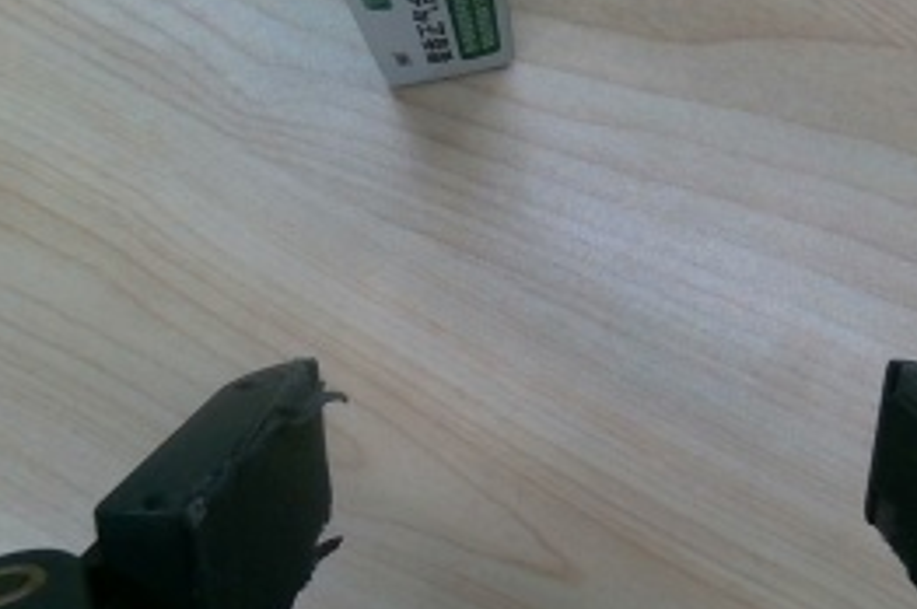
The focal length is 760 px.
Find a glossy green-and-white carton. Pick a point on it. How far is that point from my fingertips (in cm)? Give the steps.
Where the fingertips would meet: at (597, 407), depth ~ 11.2 cm
Glossy green-and-white carton: at (421, 8), depth ~ 13.3 cm
Ahead = object depth - fingertip depth = 13.3 - 11.2 = 2.1 cm
Right of the fingertips ~ -2.9 cm
Down from the fingertips ~ -6.9 cm
Distance = sqrt(ahead**2 + right**2 + down**2) = sqrt(2.1**2 + (-2.9)**2 + (-6.9)**2) = 7.8 cm
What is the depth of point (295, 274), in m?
0.161
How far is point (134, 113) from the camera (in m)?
0.163
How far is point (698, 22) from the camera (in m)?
0.166
